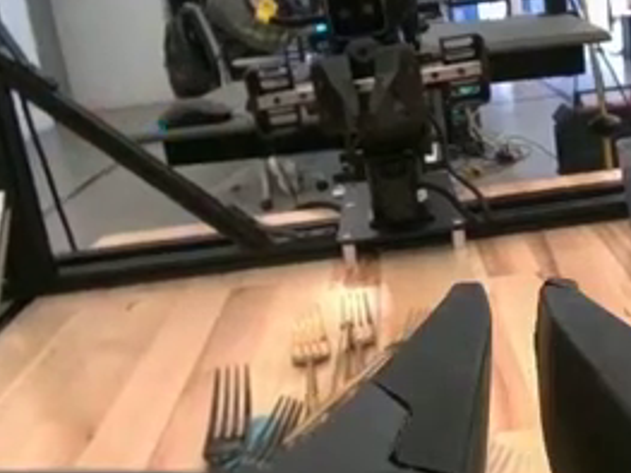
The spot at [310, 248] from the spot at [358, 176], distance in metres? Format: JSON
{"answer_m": 0.156}

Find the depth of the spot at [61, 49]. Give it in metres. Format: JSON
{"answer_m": 5.212}

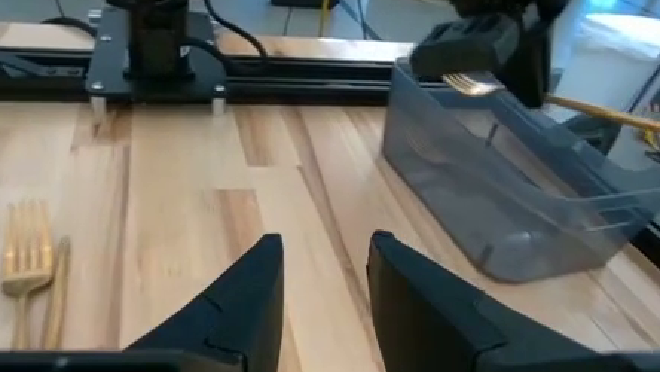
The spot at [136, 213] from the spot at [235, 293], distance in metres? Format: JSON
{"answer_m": 0.276}

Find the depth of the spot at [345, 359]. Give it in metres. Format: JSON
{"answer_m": 0.269}

